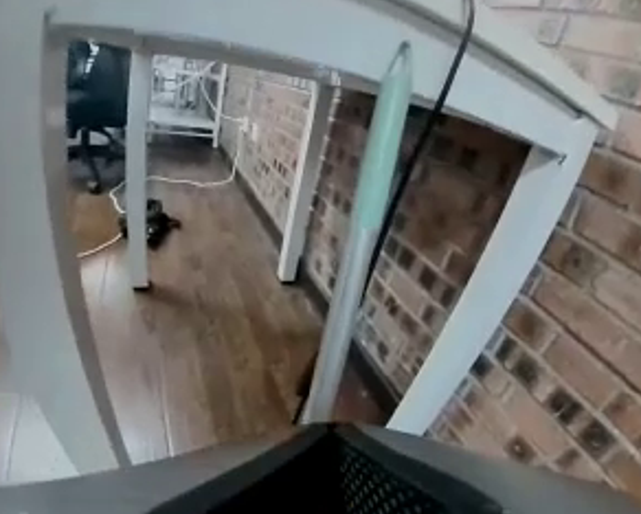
the surface at column 161, row 339 camera distance: 83.0 centimeters.
the surface at column 222, row 282 distance from lens: 112.1 centimeters.
the surface at column 339, row 163 to the surface at column 576, row 414 straight line: 82.5 centimeters.
closest to lens, the surface at column 339, row 163 or the surface at column 541, row 56: The surface at column 541, row 56.
range to the surface at column 576, row 414: 37.5 centimeters.
camera-to-surface at column 315, row 225 distance: 109.8 centimeters.
